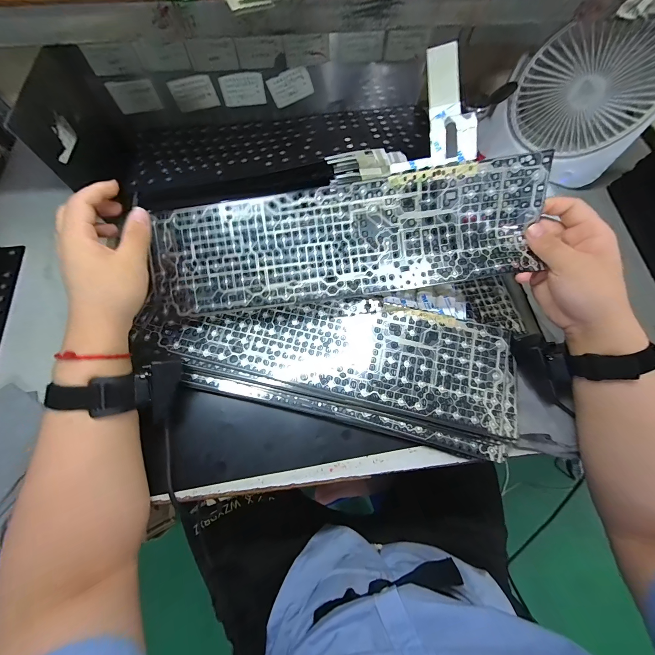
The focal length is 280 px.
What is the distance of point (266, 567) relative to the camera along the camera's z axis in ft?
1.467

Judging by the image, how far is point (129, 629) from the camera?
0.773ft

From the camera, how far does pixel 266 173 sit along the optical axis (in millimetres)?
401

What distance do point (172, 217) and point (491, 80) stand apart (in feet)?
2.537

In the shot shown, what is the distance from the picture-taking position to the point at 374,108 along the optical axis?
469 mm

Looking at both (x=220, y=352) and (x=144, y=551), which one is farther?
(x=144, y=551)

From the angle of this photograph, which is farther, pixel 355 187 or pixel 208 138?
pixel 208 138

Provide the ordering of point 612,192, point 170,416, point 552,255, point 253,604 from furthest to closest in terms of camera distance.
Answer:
point 612,192 → point 253,604 → point 170,416 → point 552,255

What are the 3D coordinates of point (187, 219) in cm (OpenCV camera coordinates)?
(-15.9, -12.3, 32.2)

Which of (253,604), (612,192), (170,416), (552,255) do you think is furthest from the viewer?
(612,192)

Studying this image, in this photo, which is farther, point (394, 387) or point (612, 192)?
point (612, 192)

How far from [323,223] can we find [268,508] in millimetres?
472

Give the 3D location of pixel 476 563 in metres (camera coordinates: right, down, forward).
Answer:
(0.255, 0.404, 0.483)

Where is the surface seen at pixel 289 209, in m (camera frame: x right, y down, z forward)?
(-0.042, -0.131, 0.314)

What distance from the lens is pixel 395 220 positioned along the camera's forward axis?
0.310 m

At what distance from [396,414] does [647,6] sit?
44.3cm

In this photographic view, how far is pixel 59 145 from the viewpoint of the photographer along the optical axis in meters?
0.330

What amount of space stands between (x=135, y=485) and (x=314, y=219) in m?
0.332

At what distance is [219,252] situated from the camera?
323 mm

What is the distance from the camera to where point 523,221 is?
0.297 metres

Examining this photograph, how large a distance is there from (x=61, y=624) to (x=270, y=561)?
0.303 m

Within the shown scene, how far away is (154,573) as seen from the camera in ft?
1.595

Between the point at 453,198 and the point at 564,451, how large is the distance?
316 mm
